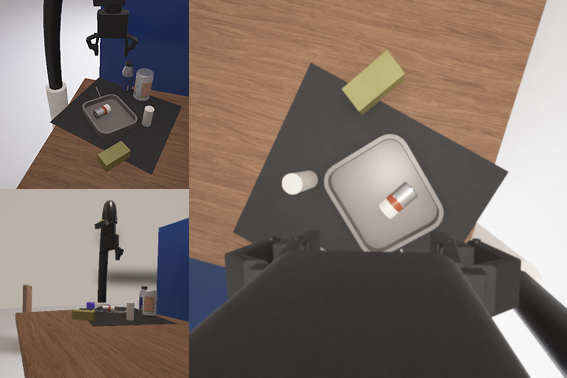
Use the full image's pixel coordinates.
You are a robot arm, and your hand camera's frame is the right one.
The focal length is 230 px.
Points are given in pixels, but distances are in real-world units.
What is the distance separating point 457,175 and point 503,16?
0.260 metres

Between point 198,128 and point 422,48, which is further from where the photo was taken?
point 198,128

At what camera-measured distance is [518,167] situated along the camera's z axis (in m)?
1.036

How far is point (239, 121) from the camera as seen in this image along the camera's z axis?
42.1 cm

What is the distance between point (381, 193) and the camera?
0.417 metres

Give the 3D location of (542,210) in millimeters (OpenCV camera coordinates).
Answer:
(743, 96, 1054)

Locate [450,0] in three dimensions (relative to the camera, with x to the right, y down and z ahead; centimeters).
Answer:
(11.5, -30.0, 37.2)

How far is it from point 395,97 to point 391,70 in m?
0.047

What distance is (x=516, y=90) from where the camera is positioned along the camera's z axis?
15.09 inches

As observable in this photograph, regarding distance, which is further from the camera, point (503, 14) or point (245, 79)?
point (245, 79)

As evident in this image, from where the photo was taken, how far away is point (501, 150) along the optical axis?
1032mm

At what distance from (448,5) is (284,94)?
0.305m

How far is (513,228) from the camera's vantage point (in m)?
1.074

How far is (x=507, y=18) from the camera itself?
1.214 ft

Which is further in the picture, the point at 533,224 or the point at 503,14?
the point at 533,224

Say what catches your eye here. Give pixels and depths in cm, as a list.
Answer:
- block (374, 82): 36.3 cm
- cylinder (299, 181): 35.2 cm
- battery (398, 200): 38.3 cm
- tray (374, 185): 41.6 cm

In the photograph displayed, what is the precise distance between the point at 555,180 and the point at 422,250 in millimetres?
939

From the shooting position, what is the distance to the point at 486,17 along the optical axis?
14.65 inches
